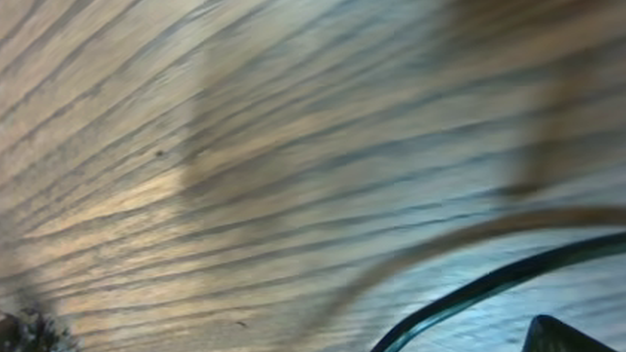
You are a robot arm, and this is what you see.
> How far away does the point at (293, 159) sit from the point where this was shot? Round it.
Approx. 5 in
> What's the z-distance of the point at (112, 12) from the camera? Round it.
Approx. 5 in
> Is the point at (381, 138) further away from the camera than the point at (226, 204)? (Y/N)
N
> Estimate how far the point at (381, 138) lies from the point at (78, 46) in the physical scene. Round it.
Approx. 3 in
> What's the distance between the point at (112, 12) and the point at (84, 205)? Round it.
Approx. 3 in
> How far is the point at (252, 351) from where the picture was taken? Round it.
Approx. 6 in
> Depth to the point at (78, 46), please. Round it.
Approx. 5 in
